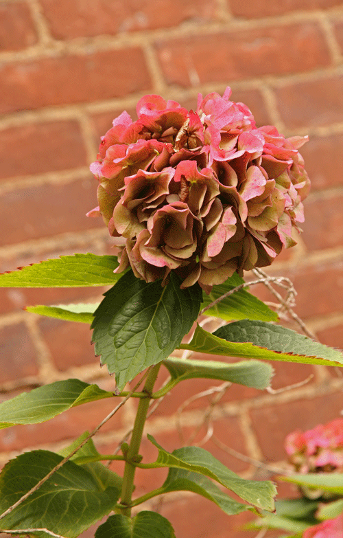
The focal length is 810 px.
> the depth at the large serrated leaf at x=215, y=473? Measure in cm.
It's 54.2cm away.
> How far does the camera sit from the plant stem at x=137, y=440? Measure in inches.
I'd estimate 22.4in.
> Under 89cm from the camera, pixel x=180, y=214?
yes
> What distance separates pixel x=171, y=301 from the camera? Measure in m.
I'd estimate 0.515m.
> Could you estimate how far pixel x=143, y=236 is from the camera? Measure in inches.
Pixel x=143, y=236 sits about 19.3in away.
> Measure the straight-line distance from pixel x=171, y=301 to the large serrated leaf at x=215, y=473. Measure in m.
About 0.123m.
